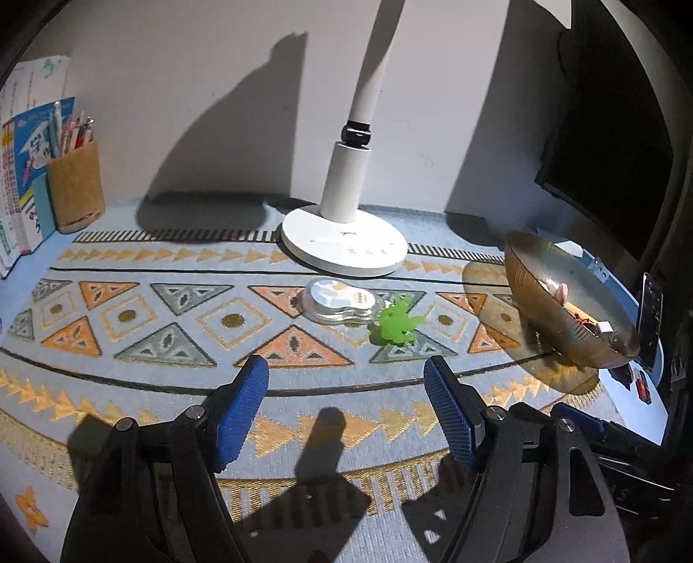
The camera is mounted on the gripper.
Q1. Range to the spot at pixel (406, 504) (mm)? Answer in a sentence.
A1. The spot at pixel (406, 504) appears at a camera distance of 114 mm.

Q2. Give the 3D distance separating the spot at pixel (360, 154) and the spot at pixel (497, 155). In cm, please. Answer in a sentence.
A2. The spot at pixel (360, 154) and the spot at pixel (497, 155) sit about 29.0 cm from each other.

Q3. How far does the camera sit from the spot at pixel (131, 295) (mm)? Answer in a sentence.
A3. The spot at pixel (131, 295) has a depth from the camera of 186 mm.

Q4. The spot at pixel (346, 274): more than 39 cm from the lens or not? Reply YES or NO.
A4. NO

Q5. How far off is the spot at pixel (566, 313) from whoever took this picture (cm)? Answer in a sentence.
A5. The spot at pixel (566, 313) is at a depth of 18.7 cm.

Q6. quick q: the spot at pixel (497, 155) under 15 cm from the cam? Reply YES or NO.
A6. NO

